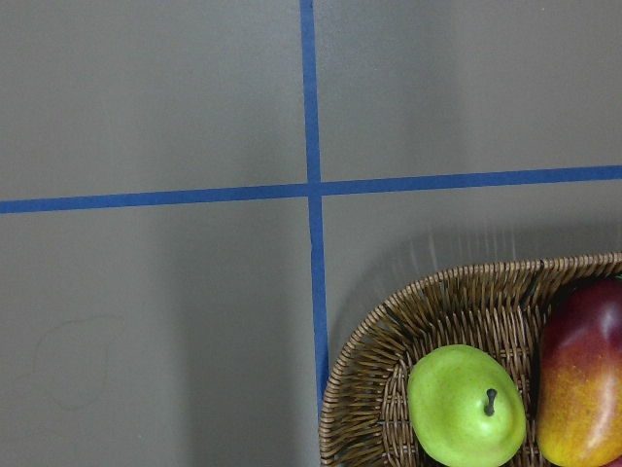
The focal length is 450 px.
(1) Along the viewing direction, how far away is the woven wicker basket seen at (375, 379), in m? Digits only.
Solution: 0.322
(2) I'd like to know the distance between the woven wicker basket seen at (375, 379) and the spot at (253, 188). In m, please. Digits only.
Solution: 0.168
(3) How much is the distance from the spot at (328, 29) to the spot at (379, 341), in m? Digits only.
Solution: 0.233
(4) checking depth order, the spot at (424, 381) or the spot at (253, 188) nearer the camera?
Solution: spot at (424, 381)
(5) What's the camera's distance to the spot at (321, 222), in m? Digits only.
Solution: 0.340
